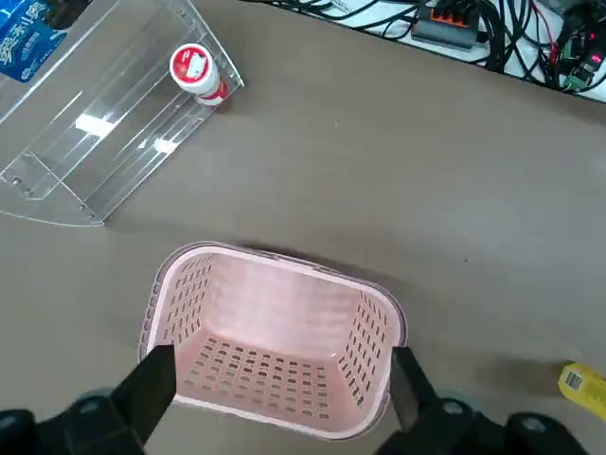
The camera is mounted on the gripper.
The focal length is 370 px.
Prompt: Along the approach axis only, how far from the fingertips to the small red-and-white bottle at (195, 71)? Report lengths in mm. Just the number.
Response: 322

Prompt: Identify whether the small red-and-white bottle at (195, 71) is left or right of the gripper in the image.
Response: left

